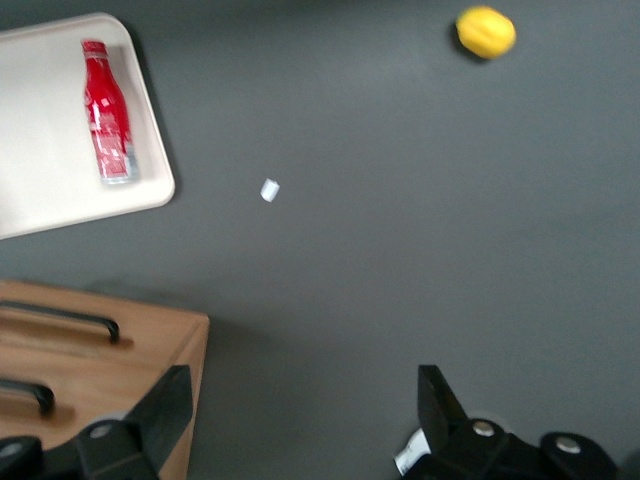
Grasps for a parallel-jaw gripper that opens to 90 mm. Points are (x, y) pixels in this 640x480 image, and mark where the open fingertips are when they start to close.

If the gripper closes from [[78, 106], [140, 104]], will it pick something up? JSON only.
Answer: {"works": true}

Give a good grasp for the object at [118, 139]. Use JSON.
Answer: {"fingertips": [[89, 138], [137, 109]]}

